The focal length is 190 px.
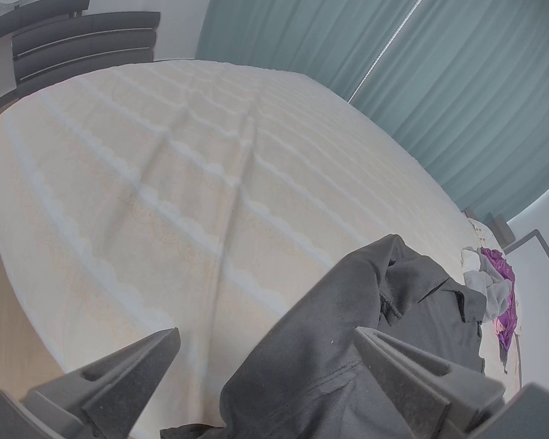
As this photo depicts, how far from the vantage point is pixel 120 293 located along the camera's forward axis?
105 mm

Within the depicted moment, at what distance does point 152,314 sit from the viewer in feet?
0.353

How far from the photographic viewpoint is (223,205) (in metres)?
0.187

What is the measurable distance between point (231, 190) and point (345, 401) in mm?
226

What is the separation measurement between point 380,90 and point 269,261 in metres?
1.575

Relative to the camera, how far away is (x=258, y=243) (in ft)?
0.589

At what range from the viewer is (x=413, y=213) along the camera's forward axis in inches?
16.49

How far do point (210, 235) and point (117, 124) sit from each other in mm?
209

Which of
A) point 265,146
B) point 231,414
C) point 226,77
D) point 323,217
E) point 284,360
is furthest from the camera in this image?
point 226,77

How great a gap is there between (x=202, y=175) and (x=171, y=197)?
0.045m

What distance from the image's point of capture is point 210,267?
0.146 meters

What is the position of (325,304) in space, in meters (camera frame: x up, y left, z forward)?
(-0.075, -0.046, 0.158)

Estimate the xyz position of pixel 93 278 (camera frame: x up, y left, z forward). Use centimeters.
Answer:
(-4.0, 13.1, 10.1)

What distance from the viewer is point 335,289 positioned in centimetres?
17.1

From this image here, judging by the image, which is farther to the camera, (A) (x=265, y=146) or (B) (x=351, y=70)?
(B) (x=351, y=70)

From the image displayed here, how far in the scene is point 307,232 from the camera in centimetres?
21.6

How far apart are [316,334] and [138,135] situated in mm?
292

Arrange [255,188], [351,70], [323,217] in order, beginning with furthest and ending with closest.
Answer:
[351,70], [323,217], [255,188]

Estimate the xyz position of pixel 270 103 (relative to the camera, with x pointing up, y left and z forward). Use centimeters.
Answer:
(27.6, 0.9, 42.3)

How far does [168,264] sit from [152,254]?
16mm

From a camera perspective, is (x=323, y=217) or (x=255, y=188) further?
(x=323, y=217)

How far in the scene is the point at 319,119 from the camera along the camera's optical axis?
0.507m

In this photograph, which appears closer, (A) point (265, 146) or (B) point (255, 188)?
(B) point (255, 188)
